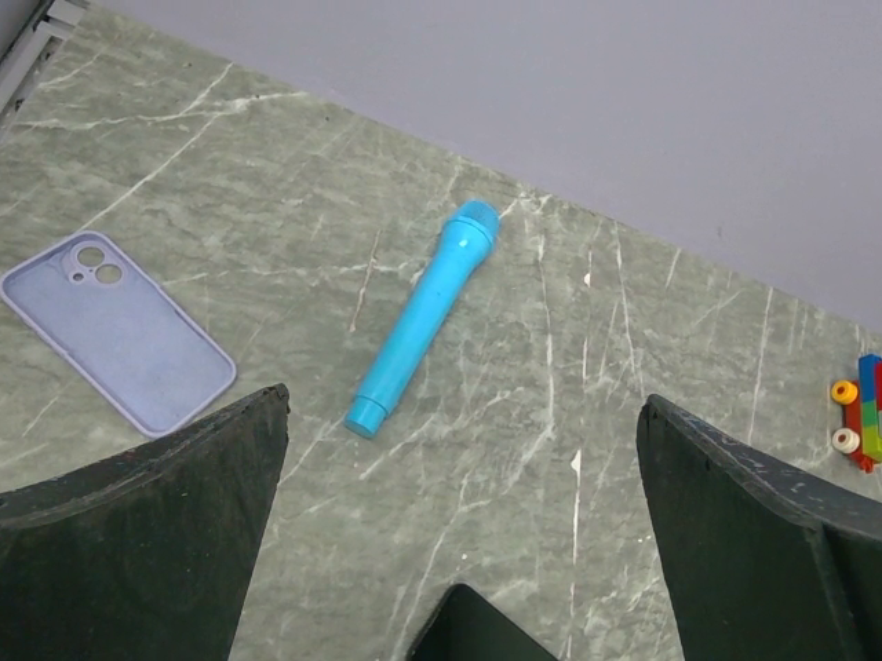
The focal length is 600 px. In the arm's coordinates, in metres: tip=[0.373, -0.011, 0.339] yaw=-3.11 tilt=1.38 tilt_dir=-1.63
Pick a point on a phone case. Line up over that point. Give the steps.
Phone case: at (80, 292)
Spot straight below the gripper: (276, 546)
Error right in the picture ≈ -0.160 m
Error up in the picture ≈ 0.156 m
Picture right, in the arm's axes = (cos(yaw), sin(yaw)) = (cos(-3.11), sin(-3.11)) = (-1.000, -0.032)
Picture up, in the arm's axes = (-sin(yaw), cos(yaw)) = (0.032, -1.000)
Move = error right · picture right + error up · picture up = -0.160 · (-1.000, -0.032) + 0.156 · (0.032, -1.000) = (0.165, -0.151) m
Goal = tip + move = (0.373, -0.011) + (0.165, -0.151) = (0.538, -0.162) m
Distance to move = √(0.165² + (-0.151)²) = 0.224 m
Lined up already (within 0.02 m)? 0.224 ≥ 0.02, so no
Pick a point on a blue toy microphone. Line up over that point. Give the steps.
Blue toy microphone: at (473, 223)
Spot straight below the gripper: (276, 546)
Error right in the picture ≈ 0.116 m
Error up in the picture ≈ 0.272 m
Picture right, in the arm's axes = (cos(yaw), sin(yaw)) = (cos(-3.11), sin(-3.11)) = (-1.000, -0.032)
Picture up, in the arm's axes = (-sin(yaw), cos(yaw)) = (0.032, -1.000)
Move = error right · picture right + error up · picture up = 0.116 · (-1.000, -0.032) + 0.272 · (0.032, -1.000) = (-0.107, -0.276) m
Goal = tip + move = (0.373, -0.011) + (-0.107, -0.276) = (0.266, -0.287) m
Distance to move = √((-0.107)² + (-0.276)²) = 0.296 m
Lined up already (within 0.02 m)? 0.296 ≥ 0.02, so no
